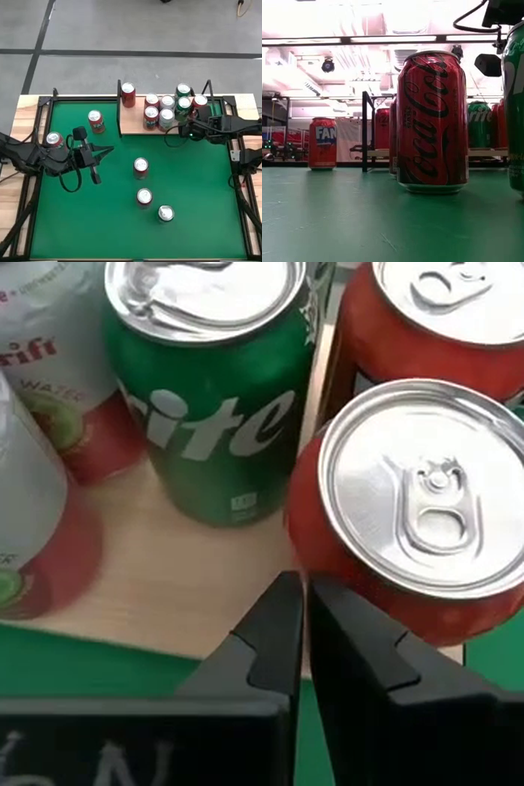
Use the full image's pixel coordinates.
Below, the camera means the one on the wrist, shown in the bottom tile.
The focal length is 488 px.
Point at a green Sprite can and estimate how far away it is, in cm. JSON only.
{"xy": [217, 373], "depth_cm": 12.7}
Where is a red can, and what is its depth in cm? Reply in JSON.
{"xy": [437, 514], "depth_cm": 10.8}
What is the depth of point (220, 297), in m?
0.123
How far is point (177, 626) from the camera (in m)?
0.212
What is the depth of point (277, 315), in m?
0.123
